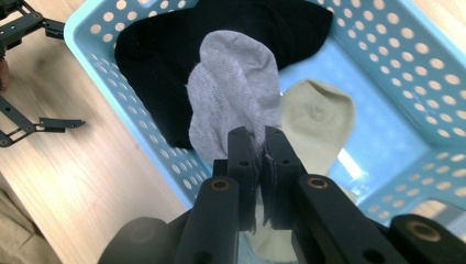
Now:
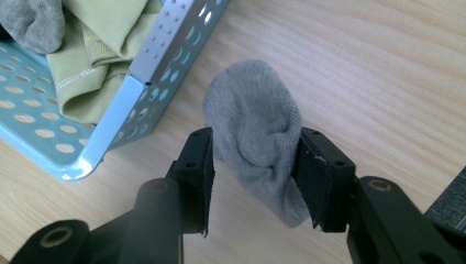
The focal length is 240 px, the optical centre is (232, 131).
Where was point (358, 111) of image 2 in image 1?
out of view
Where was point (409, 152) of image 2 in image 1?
out of view
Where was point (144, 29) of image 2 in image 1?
hidden
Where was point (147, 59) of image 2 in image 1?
out of view
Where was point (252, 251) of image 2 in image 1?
out of view
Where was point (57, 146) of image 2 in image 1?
out of view
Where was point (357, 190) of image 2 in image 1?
on the gripper
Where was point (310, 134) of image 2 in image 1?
on the gripper
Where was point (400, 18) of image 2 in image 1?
out of view
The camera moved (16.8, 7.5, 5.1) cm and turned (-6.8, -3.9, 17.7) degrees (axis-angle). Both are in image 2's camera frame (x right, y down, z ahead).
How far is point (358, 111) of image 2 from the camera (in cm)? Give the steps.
In image 1: out of view, so can't triangulate
Depth by eye: about 16.9 cm
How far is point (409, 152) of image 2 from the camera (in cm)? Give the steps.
In image 1: out of view, so can't triangulate
Depth by eye: about 16.7 cm
